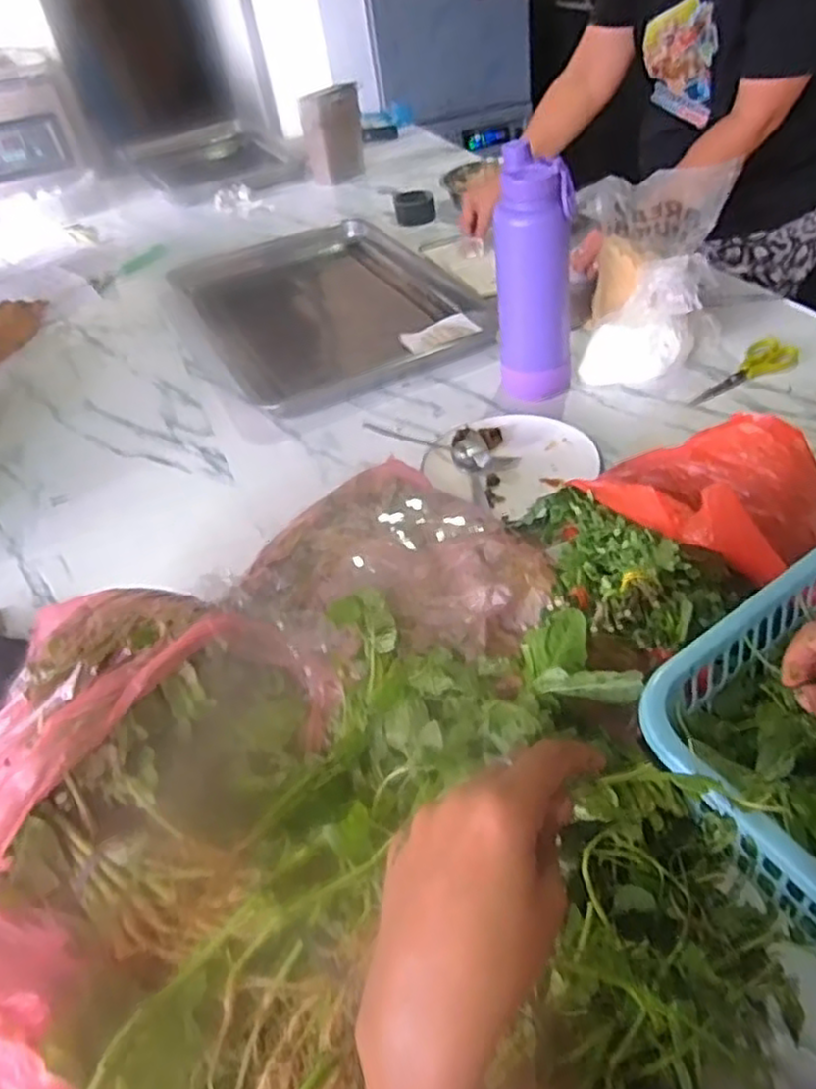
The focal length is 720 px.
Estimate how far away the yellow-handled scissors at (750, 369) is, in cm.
96.2
